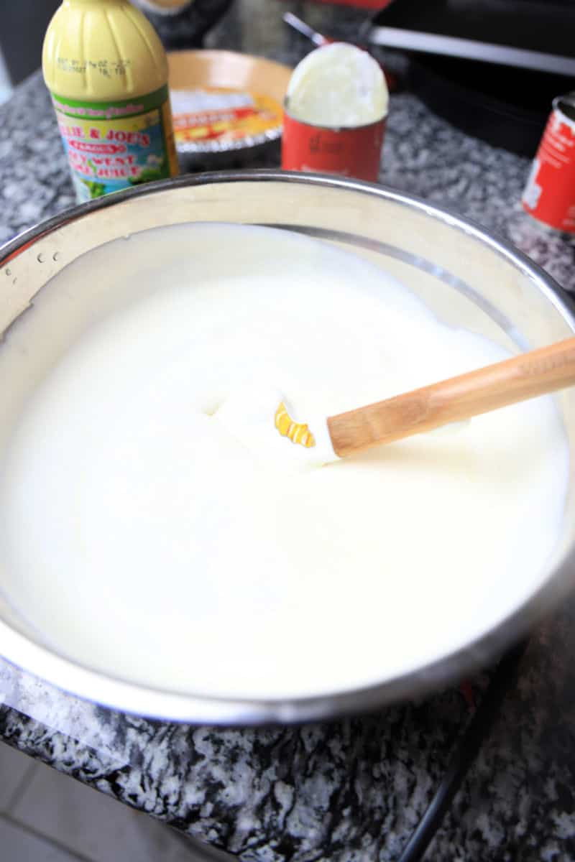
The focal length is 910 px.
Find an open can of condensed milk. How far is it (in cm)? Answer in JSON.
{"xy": [336, 115], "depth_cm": 69.8}
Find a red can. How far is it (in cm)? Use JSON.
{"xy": [333, 148], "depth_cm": 66.8}
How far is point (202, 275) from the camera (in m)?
0.667
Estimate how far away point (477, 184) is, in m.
0.782
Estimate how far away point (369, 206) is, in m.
0.601
